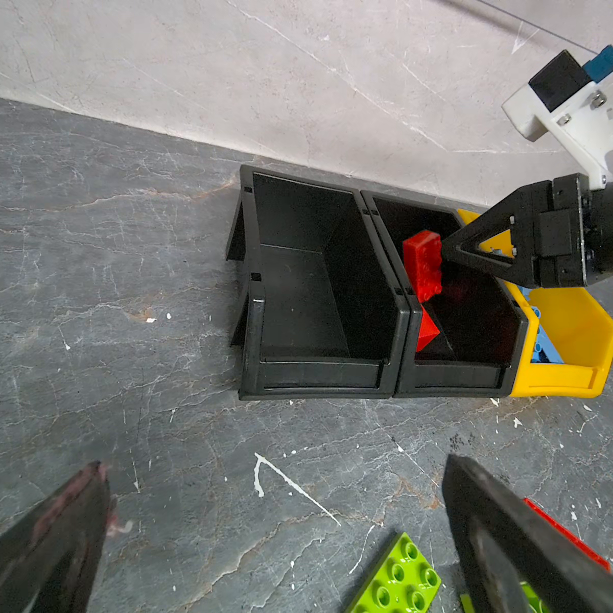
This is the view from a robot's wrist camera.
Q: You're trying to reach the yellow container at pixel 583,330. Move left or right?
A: right
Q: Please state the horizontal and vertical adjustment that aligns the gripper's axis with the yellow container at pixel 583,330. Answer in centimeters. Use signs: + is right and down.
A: [31.5, 10.5]
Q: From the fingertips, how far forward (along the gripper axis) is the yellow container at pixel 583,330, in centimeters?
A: 23.4
